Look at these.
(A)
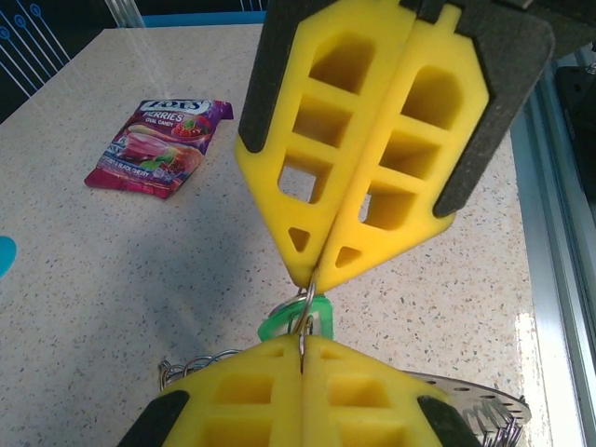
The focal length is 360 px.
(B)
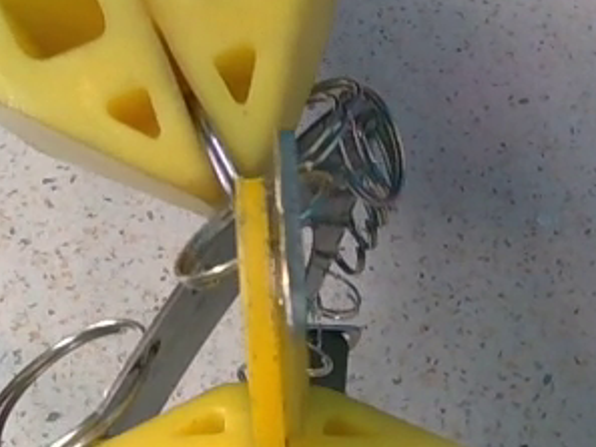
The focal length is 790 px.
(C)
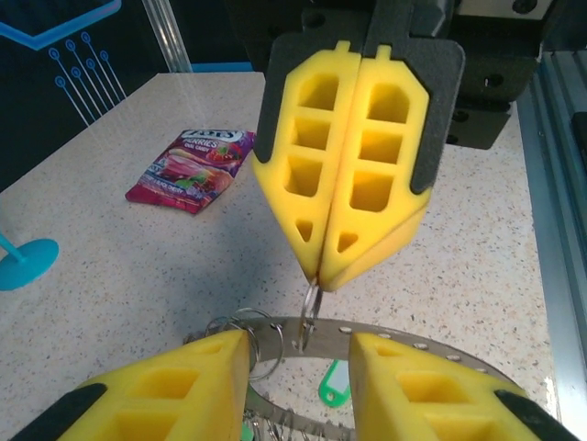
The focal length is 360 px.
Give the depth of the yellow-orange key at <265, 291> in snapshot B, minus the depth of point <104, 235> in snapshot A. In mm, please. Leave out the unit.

-309

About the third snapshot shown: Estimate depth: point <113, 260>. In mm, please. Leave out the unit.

393

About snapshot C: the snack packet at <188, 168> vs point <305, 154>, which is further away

snack packet at <188, 168>

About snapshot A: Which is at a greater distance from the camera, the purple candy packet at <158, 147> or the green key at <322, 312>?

purple candy packet

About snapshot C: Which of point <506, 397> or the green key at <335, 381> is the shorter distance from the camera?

point <506, 397>

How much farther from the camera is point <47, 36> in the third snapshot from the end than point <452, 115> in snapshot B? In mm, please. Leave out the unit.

226

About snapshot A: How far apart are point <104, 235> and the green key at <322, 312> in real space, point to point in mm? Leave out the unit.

349

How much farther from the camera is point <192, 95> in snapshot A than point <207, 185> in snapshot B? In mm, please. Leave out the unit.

430

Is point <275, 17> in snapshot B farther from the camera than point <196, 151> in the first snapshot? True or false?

false

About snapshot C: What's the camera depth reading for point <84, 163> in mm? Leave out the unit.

561

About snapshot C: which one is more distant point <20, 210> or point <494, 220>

point <20, 210>

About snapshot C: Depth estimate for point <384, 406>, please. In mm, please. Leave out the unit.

59

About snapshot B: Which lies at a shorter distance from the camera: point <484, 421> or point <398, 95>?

point <484, 421>

